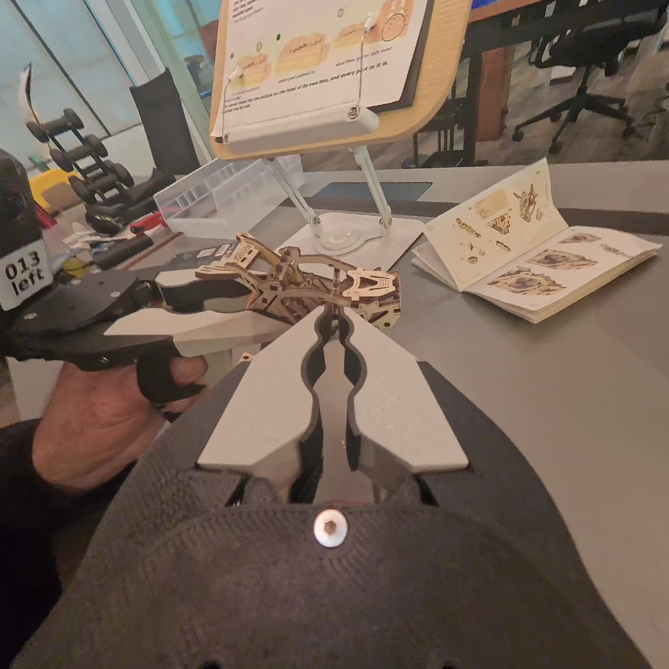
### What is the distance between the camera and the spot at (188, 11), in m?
I'd estimate 3.858m.

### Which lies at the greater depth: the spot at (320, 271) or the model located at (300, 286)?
Probably the spot at (320, 271).

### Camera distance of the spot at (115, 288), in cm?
Depth: 18.6cm.

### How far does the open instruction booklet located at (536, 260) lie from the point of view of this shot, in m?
The open instruction booklet located at (536, 260) sits about 0.301m away.

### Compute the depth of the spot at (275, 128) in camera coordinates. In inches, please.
12.2in from the camera.

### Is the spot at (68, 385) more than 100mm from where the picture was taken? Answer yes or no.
Yes

